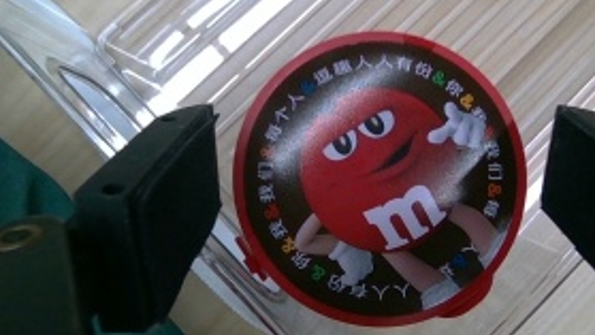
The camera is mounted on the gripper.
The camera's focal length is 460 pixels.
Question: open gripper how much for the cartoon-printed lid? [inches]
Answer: 2.2

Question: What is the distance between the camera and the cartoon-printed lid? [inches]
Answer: 3.4

